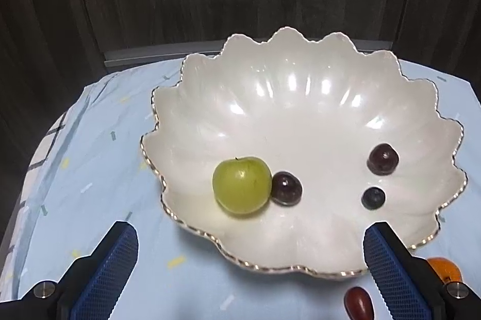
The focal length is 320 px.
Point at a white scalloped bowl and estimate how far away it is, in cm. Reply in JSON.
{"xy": [307, 107], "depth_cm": 35.2}
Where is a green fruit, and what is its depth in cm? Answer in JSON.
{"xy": [241, 183], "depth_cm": 24.0}
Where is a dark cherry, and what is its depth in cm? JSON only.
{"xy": [384, 158], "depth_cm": 27.8}
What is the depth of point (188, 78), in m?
0.314
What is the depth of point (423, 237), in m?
0.183
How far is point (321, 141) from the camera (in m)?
0.320
